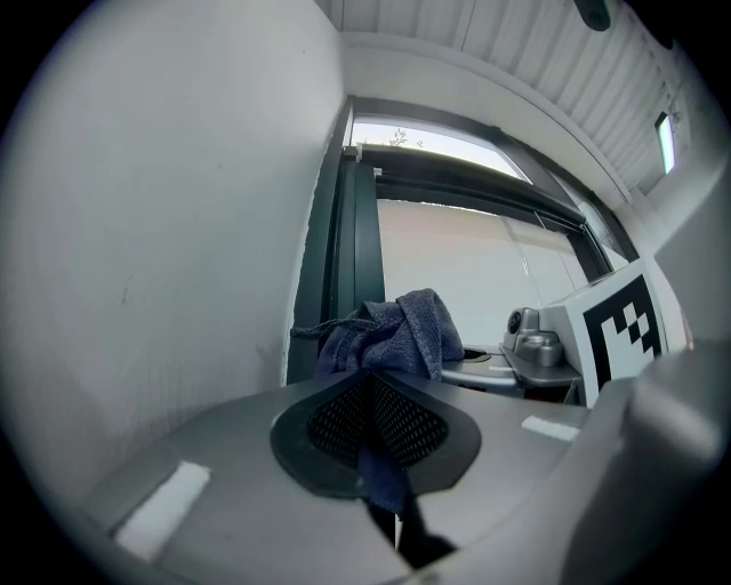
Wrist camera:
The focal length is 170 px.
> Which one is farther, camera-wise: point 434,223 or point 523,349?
point 434,223
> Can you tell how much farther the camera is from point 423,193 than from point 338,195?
89 millimetres
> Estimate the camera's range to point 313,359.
142 millimetres
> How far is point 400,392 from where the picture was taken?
81 millimetres
